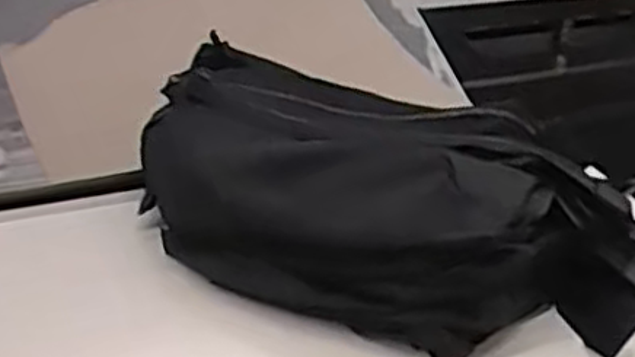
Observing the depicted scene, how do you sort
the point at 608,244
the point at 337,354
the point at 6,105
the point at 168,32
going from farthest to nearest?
1. the point at 168,32
2. the point at 6,105
3. the point at 608,244
4. the point at 337,354

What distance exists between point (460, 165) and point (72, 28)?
44.3cm

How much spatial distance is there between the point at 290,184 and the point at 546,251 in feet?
0.504

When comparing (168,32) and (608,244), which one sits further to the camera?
(168,32)

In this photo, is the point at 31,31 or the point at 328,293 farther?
the point at 31,31

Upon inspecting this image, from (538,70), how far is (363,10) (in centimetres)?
141.5

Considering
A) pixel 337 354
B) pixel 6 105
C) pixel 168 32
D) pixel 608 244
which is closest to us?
pixel 337 354

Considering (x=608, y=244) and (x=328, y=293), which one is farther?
(x=608, y=244)

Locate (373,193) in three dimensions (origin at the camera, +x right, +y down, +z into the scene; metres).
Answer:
(0.032, 0.008, 0.549)

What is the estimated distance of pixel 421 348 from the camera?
52.4 cm

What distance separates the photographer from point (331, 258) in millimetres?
534

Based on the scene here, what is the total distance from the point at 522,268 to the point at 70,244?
10.72 inches

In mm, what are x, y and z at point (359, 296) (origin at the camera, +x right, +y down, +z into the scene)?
(23, 65, 526)

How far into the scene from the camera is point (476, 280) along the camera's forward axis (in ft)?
1.679

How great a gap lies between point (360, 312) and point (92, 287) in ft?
0.518

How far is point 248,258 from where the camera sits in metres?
0.549

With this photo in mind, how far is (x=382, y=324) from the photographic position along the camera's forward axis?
0.527m

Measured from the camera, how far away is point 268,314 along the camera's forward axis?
53.7 centimetres

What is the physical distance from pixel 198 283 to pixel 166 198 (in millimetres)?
71

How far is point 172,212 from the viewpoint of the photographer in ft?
1.942

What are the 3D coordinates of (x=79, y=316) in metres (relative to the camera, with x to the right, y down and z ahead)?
(-0.138, 0.080, 0.543)

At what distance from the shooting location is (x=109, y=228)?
60.2 centimetres

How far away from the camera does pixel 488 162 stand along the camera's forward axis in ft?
1.848
